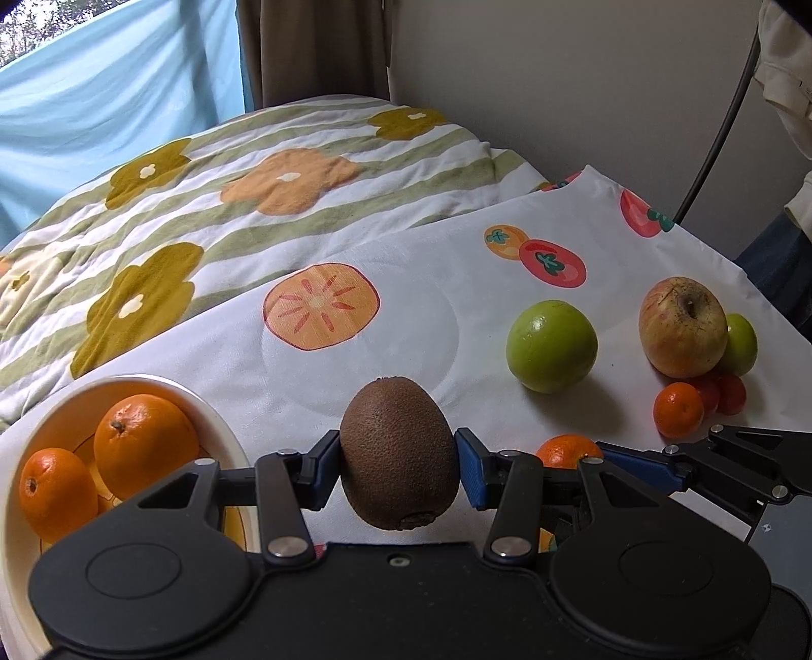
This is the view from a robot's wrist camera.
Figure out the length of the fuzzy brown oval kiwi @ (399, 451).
6.0 centimeters.

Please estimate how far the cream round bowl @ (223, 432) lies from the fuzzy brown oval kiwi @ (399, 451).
9.5 centimeters.

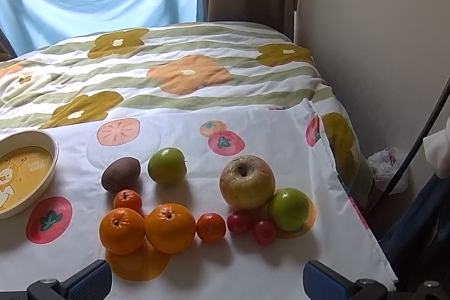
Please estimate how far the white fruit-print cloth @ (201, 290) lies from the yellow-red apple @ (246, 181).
14.1 centimeters.

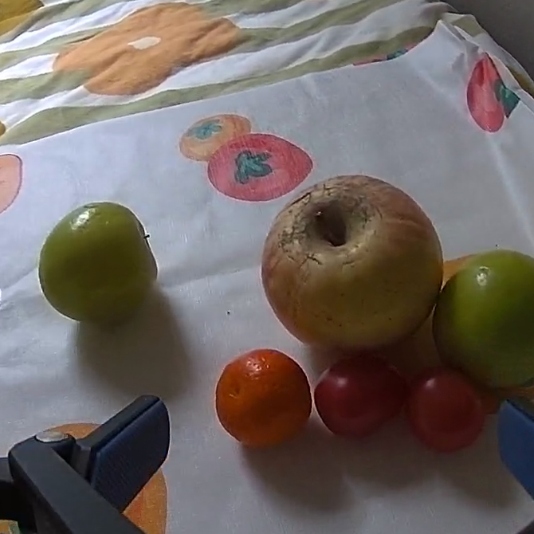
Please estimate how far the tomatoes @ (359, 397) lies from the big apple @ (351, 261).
5.0 centimeters.

